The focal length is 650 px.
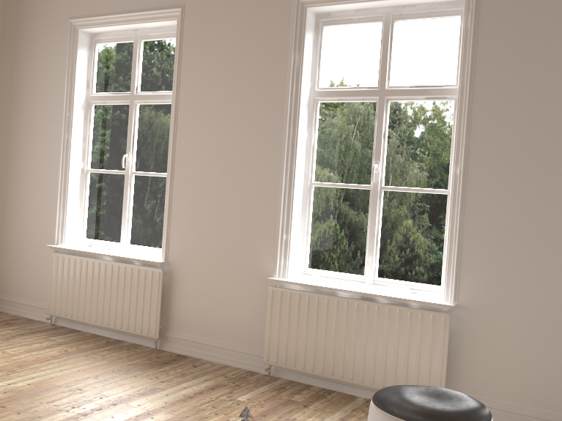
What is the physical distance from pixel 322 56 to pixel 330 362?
6.82ft

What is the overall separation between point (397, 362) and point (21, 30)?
4333 mm

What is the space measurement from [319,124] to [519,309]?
5.83ft

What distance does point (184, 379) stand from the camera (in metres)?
4.20

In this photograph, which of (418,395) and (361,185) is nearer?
(418,395)

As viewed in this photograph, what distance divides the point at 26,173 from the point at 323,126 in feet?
9.26

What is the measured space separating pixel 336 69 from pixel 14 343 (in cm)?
307

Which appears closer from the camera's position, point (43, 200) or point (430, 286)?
point (430, 286)

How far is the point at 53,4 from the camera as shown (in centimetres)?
554

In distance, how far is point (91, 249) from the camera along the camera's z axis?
537cm

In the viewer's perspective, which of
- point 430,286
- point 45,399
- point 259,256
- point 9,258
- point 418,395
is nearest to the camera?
point 418,395

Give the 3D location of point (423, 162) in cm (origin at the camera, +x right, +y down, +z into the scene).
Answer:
(91, -31, 419)

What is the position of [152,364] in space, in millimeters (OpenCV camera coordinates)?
(-886, 1067, 4478)

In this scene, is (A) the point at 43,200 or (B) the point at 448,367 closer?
(B) the point at 448,367

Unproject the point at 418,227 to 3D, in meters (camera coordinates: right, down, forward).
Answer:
(0.88, 0.11, 4.20)

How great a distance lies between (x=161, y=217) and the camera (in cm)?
521

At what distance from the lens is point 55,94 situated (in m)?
5.52

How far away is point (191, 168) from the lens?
4.81m

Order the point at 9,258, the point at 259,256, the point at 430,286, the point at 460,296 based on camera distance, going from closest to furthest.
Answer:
the point at 460,296 < the point at 430,286 < the point at 259,256 < the point at 9,258

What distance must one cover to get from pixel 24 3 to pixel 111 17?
1091 mm

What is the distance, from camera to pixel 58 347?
4.74 metres

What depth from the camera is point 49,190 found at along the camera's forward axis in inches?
218

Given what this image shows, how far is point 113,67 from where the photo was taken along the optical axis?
5.47 m
